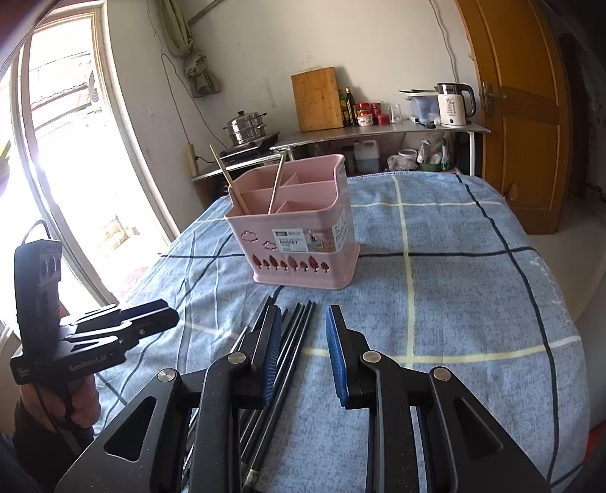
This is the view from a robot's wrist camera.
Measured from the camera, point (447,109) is 81 centimeters away.
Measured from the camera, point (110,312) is 17 centimeters away.
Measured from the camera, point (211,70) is 131 centimeters away.
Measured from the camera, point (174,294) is 36 centimeters away.
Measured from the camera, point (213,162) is 159 centimeters away.
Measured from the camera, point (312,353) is 22 centimeters away.
